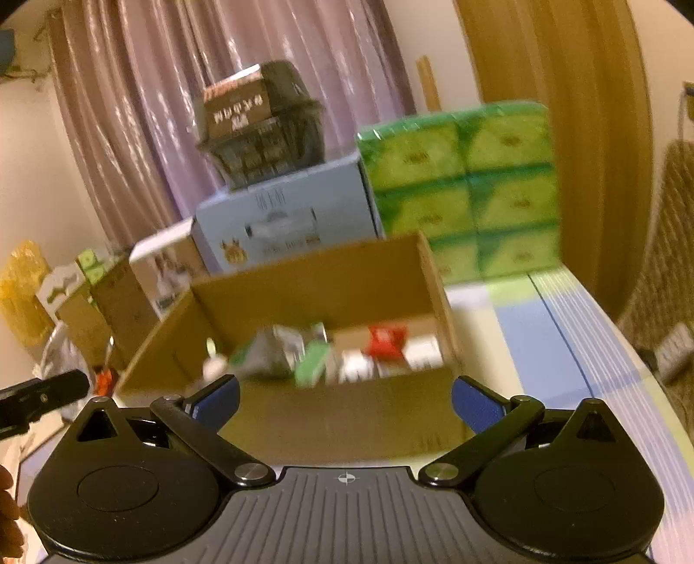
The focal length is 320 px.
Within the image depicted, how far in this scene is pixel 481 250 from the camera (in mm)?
438

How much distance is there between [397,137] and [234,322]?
0.35 metres

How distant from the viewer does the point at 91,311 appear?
0.93 metres

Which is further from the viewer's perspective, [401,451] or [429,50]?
[429,50]

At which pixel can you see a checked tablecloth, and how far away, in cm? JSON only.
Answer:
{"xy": [546, 347], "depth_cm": 33.0}

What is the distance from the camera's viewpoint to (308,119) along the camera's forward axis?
0.40m

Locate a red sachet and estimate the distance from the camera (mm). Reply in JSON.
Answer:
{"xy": [385, 341], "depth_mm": 351}

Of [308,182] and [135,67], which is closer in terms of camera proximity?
[308,182]

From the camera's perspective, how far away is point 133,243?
1641 millimetres

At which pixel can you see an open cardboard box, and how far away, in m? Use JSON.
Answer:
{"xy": [329, 416], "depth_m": 0.237}

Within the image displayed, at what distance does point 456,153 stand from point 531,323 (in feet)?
0.79

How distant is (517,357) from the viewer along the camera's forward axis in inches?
13.15

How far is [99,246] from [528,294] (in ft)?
5.24

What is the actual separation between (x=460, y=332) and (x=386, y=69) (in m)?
1.22

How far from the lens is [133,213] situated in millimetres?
1525

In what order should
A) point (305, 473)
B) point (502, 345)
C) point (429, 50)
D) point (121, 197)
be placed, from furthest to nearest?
1. point (121, 197)
2. point (429, 50)
3. point (502, 345)
4. point (305, 473)

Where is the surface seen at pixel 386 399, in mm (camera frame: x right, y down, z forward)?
(29, 71, 222)

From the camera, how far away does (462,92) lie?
58.1cm

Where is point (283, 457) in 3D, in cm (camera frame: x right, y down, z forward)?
(-6.1, 15.5, 28.8)

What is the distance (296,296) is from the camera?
43.2 centimetres
